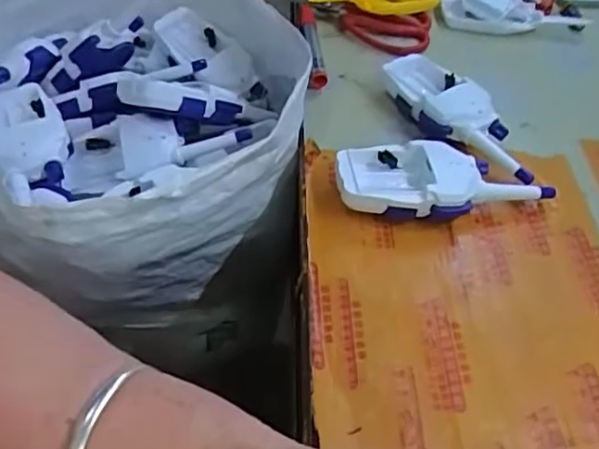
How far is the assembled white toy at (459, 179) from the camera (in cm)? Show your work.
Endpoints: (337, 188), (554, 188)
True size ~ 16.8 cm
Apparent size = 554 - 337 = 217 px
Focal length ~ 620 px
Depth = focal length * true size / apparent size = 620 * 16.8 / 217 = 48.0 cm
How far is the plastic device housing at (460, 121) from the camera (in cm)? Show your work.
Endpoints: (382, 67), (532, 181)
True size ~ 16.6 cm
Apparent size = sqrt((532 - 382)**2 + (181 - 67)**2) = 188 px
Depth = focal length * true size / apparent size = 620 * 16.6 / 188 = 54.7 cm
